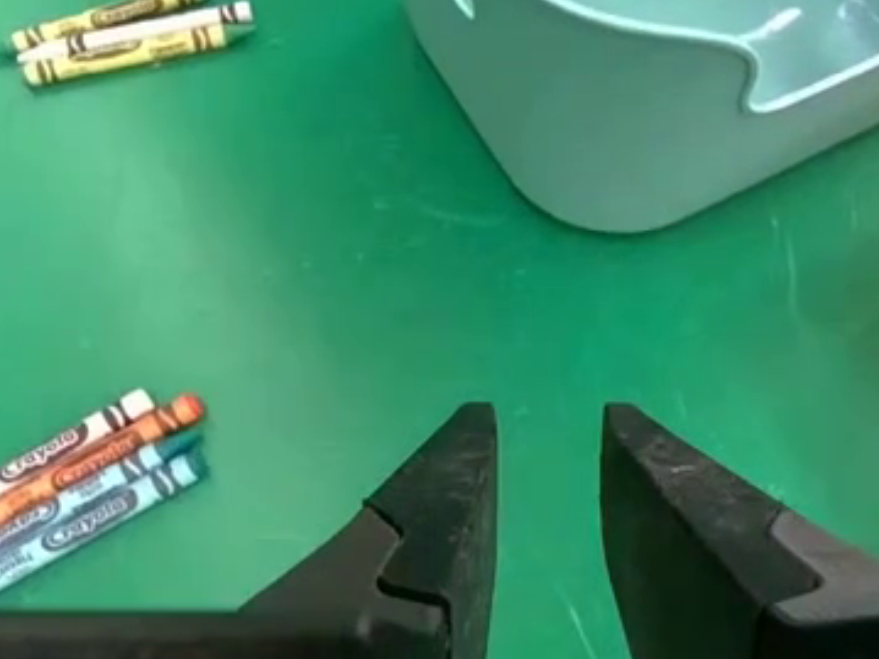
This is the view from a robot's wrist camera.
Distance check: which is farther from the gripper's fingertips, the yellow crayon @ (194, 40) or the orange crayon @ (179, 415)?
the yellow crayon
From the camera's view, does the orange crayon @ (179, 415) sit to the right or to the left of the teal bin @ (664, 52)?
left
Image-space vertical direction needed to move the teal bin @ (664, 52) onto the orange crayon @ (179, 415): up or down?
down
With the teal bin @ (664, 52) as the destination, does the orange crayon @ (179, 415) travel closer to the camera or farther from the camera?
closer
